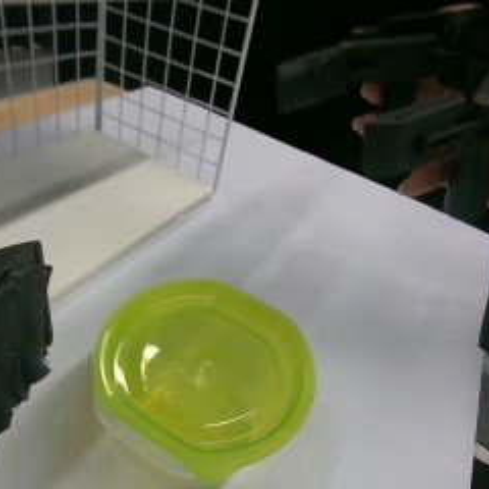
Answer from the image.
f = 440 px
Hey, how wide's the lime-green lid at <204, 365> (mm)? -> About 99 millimetres
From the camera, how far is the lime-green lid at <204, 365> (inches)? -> About 8.6 inches
